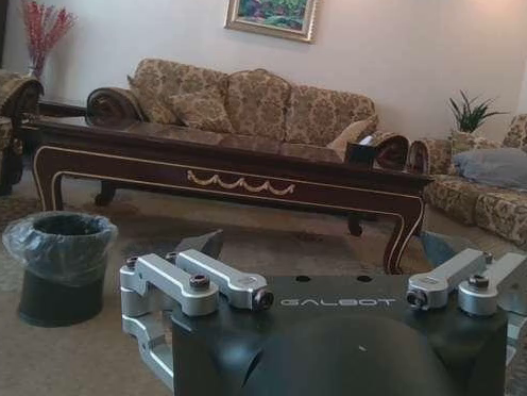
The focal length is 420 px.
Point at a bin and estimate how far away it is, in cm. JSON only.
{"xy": [61, 263], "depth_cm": 114.5}
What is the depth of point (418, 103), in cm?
404.4
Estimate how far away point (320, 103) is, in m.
3.580
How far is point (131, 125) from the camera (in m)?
2.088
